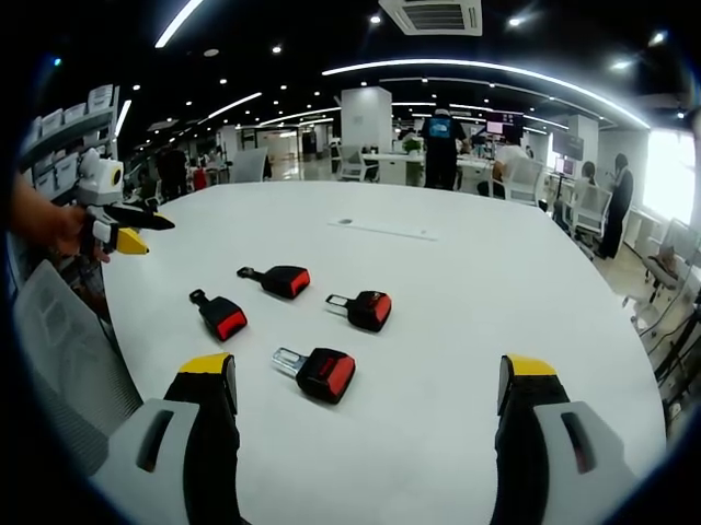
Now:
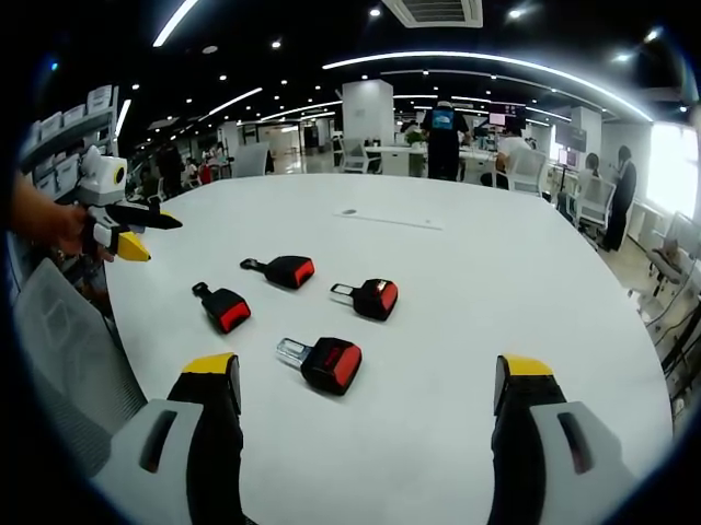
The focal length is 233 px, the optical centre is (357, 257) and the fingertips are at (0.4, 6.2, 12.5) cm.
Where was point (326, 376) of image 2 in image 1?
[320, 385]
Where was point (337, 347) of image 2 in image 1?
[332, 357]
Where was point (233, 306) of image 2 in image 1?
[230, 315]
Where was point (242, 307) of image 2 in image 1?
[239, 316]
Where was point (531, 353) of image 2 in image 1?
[533, 354]
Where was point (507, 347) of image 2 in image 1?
[505, 351]
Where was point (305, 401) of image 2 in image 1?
[300, 409]
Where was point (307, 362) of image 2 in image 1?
[302, 372]
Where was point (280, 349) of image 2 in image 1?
[276, 358]
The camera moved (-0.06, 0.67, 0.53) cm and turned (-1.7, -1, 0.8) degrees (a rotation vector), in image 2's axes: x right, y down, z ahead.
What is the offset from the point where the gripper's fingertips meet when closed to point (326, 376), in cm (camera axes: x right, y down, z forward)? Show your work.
Match in image 1: (320, 385)
Lens distortion: too large to triangulate
Estimated depth ≈ 19.0 cm
Right of the camera ≈ -2.8 cm
Down from the camera ≈ 10.8 cm
From the fingertips = (right, down, depth) − fingertips = (-2.8, 10.8, 19.0) − (0.4, 6.2, 12.5) = (-3.2, 4.6, 6.5) cm
Between the fingers? no
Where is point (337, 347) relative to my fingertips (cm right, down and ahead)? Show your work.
Match in image 1: (332, 357)
Lens distortion: small
Corrected for the turn = (332, 357) rotated by (1.7, 1, -0.8) degrees = (338, 349)
Disparity in y = 349 − 347 = 2 px, too small to triangulate
Estimated depth ≈ 21.4 cm
Right of the camera ≈ -1.9 cm
Down from the camera ≈ 8.7 cm
From the fingertips = (right, down, depth) − fingertips = (-1.9, 8.7, 21.4) − (0.4, 6.2, 12.5) = (-2.3, 2.5, 8.9) cm
Between the fingers? no
